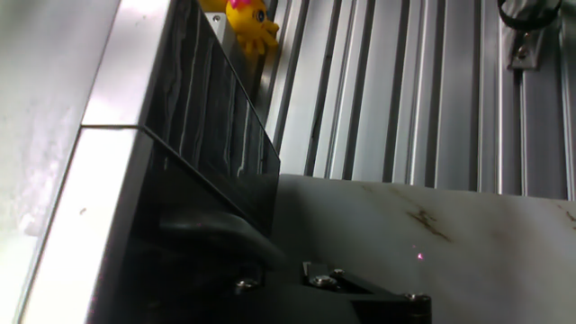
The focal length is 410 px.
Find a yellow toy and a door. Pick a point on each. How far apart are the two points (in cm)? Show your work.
Yellow toy: pixel (245, 21), depth ~ 44.9 cm
Door: pixel (211, 154), depth ~ 22.7 cm
Difference across the image ~ 14.9 cm
Depth difference = 44.9 - 22.7 = 22.2 cm
Total distance = sqrt(difference across the image**2 + depth difference**2) = sqrt(14.9**2 + 22.2**2) = 26.7 cm
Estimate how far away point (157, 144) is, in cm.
16.9
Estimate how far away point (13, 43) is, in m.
0.178
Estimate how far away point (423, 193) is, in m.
0.392
